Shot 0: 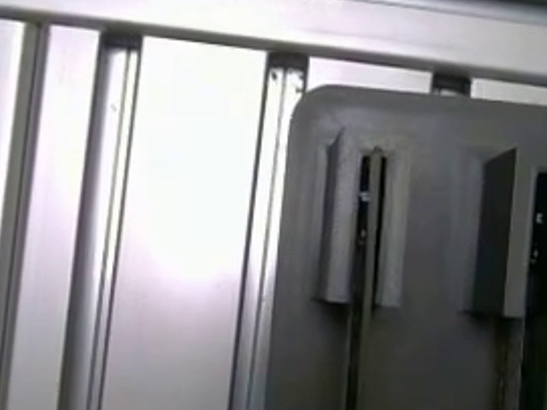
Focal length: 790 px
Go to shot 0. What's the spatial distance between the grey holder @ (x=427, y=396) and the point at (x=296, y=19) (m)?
0.093 metres.
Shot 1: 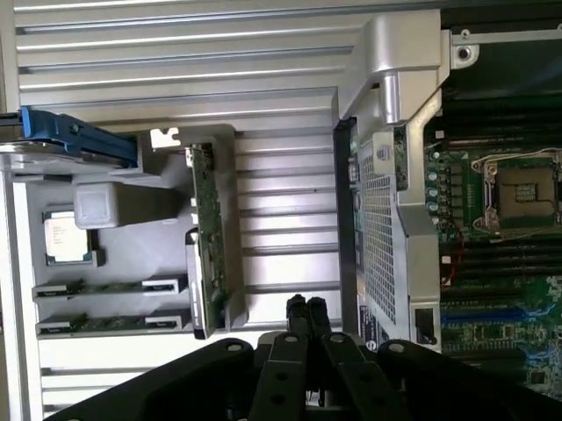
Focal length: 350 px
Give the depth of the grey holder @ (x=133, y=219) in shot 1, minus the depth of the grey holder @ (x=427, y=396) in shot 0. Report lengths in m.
0.060 metres.
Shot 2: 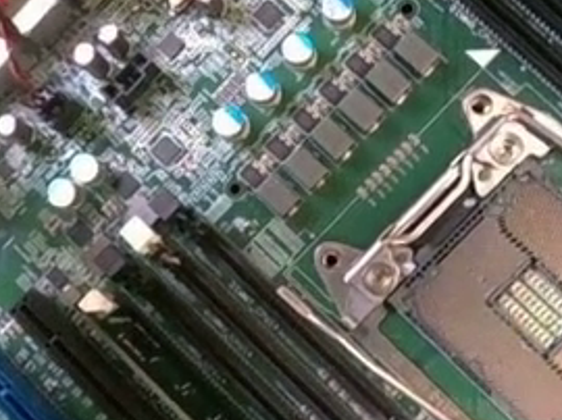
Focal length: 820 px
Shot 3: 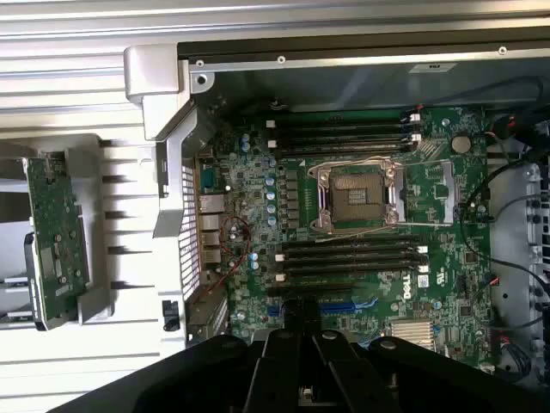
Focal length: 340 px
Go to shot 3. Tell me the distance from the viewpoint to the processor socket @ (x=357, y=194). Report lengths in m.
0.359 metres.
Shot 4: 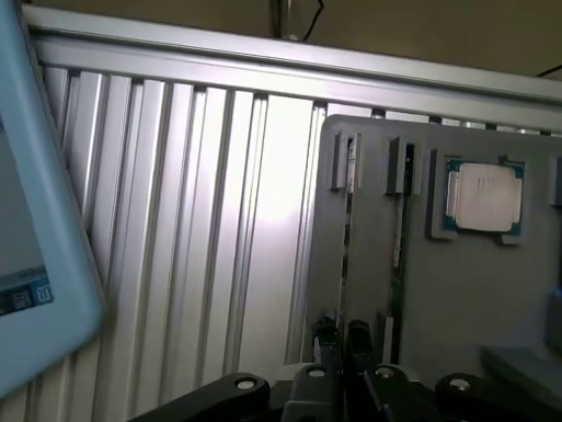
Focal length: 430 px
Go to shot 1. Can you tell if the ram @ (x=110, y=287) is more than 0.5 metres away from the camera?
No.
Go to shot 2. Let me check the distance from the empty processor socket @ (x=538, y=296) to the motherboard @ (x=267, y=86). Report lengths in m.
0.089 metres.
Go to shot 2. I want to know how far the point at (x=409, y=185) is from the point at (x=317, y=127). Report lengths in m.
0.029 metres.
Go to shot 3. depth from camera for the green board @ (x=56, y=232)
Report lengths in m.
0.316 metres.
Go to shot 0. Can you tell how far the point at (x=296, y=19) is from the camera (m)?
0.192 metres.
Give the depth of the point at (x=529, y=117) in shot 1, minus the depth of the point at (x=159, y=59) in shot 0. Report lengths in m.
0.133 metres.
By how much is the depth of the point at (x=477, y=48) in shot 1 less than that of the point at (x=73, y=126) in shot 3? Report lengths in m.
0.188 metres.
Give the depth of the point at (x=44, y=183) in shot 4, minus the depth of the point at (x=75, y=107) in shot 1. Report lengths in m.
-0.119 metres.
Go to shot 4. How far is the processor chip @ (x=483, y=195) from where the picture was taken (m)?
0.263 metres.
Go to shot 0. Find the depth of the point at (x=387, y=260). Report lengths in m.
0.156 metres.
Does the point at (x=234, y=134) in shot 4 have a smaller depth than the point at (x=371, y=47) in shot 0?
No.
